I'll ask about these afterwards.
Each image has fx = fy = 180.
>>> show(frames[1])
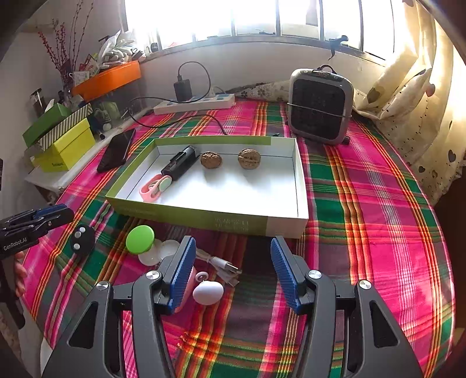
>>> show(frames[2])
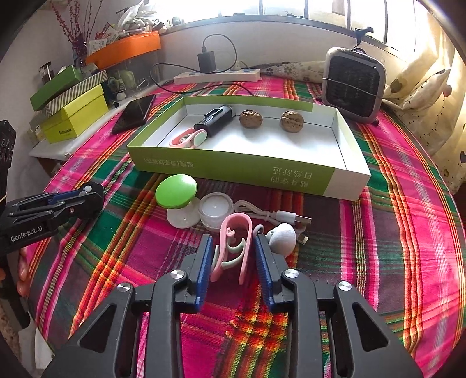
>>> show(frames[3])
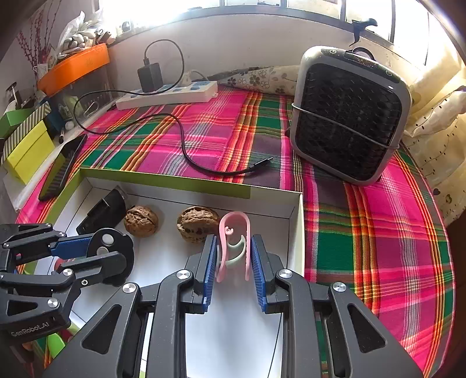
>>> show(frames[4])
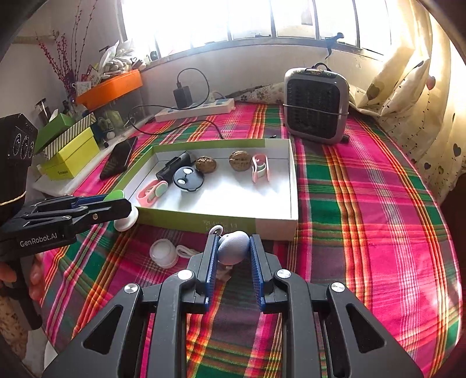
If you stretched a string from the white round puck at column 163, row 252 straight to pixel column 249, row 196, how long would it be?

4.7 in.

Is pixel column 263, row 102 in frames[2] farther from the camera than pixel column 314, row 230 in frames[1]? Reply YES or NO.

YES.

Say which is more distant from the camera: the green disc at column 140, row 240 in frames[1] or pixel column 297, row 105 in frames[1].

Pixel column 297, row 105 in frames[1].

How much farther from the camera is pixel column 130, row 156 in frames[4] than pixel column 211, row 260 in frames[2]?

10.1 in.

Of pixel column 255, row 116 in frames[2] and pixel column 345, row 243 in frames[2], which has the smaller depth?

Pixel column 345, row 243 in frames[2].

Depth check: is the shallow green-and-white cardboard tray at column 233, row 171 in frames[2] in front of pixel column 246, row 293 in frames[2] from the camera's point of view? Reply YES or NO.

NO.

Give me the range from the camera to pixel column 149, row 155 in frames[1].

11.0 in.

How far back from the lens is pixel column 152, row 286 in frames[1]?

2.7 in.

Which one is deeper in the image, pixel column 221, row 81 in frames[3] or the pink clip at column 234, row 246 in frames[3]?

Pixel column 221, row 81 in frames[3].

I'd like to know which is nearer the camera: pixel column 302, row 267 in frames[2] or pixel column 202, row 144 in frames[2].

Pixel column 302, row 267 in frames[2].

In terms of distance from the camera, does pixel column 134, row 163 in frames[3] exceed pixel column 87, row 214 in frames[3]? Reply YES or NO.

YES.

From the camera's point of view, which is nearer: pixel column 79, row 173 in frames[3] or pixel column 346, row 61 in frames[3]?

Pixel column 346, row 61 in frames[3].

